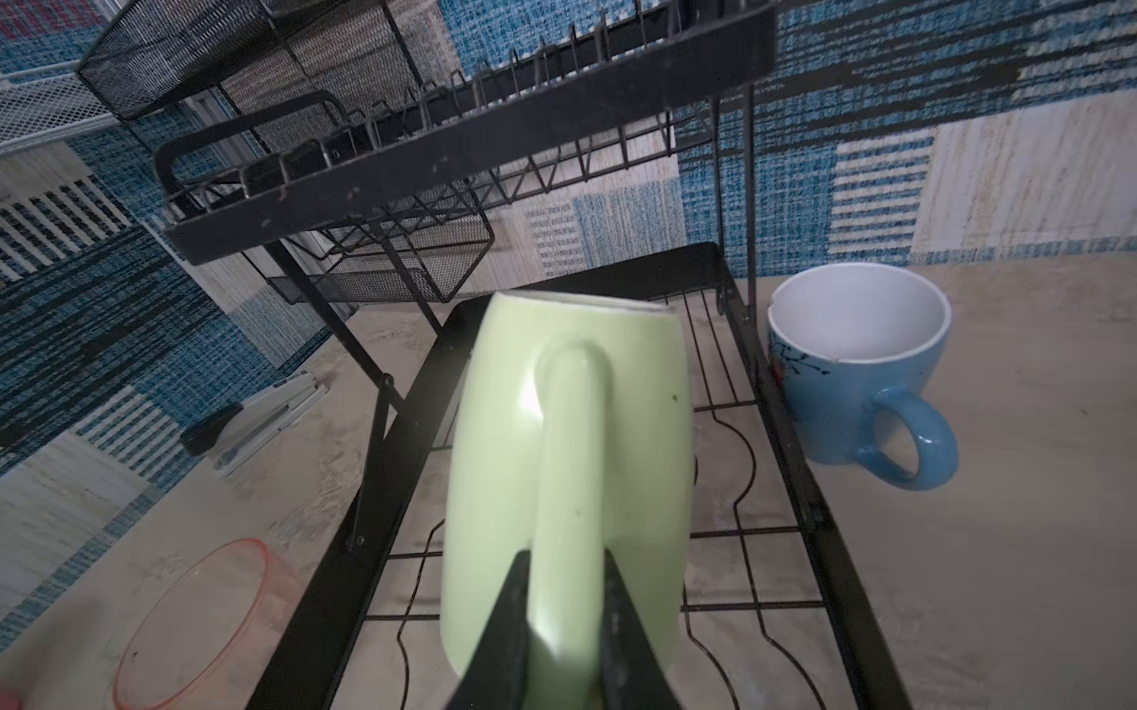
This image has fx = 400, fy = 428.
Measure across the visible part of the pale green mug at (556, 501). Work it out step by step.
Physical size ≈ 7.4 cm
Edges: (448, 493), (690, 512)
Size in pixels = sqrt((690 - 448)^2 + (512 - 493)^2) = 243 px
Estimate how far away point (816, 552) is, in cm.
21.9
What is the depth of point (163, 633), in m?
0.243
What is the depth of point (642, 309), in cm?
11.8
